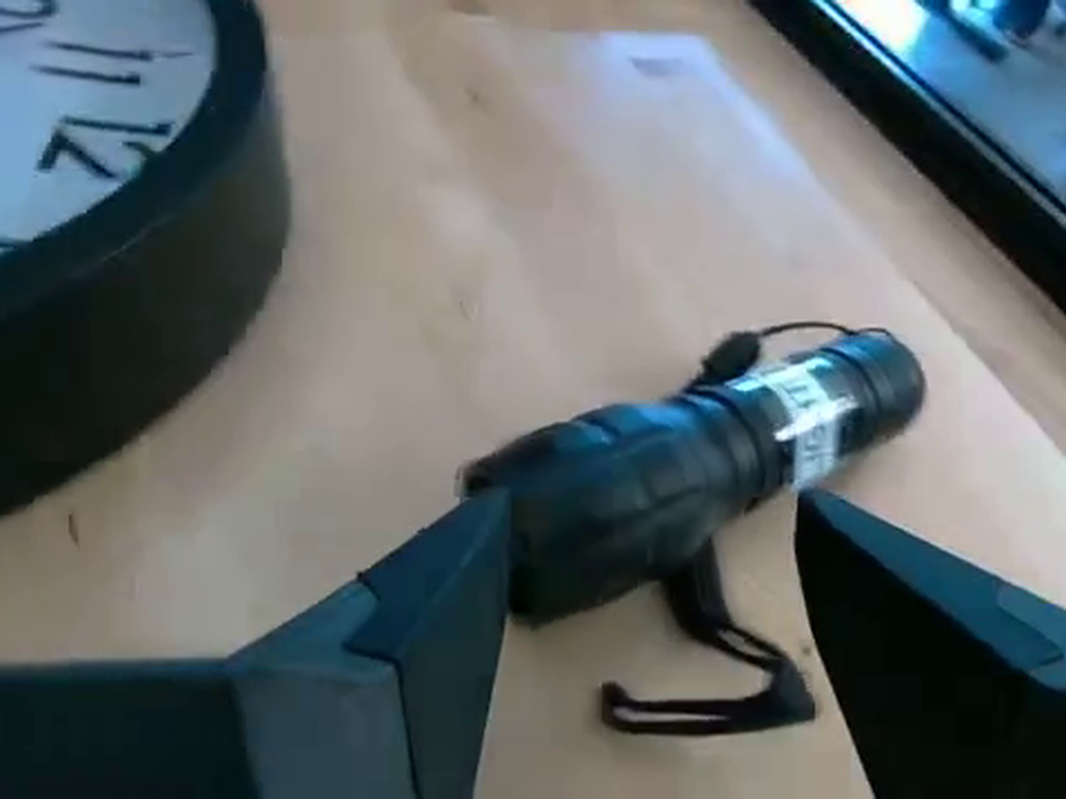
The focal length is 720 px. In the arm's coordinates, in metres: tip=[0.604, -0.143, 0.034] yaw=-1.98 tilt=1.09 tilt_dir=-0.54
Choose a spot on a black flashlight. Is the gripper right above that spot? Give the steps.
Black flashlight: at (713, 453)
Where the gripper would land: (607, 637)
Offset right in the picture ≈ 0.016 m
Offset up in the picture ≈ 0.030 m
Picture right, in the arm's axes = (cos(yaw), sin(yaw)) = (cos(-1.98), sin(-1.98)) = (-0.398, -0.917)
Picture up, in the arm's axes = (-sin(yaw), cos(yaw)) = (0.917, -0.398)
Move = offset right × picture right + offset up × picture up = 0.016 × (-0.398, -0.917) + 0.030 × (0.917, -0.398) = (0.021, -0.027) m
Goal = tip + move = (0.604, -0.143) + (0.021, -0.027) = (0.625, -0.170) m
Distance to move = √(0.021² + (-0.027)²) = 0.034 m
Lined up (within 0.02 m)? 0.034 ≥ 0.02, so no
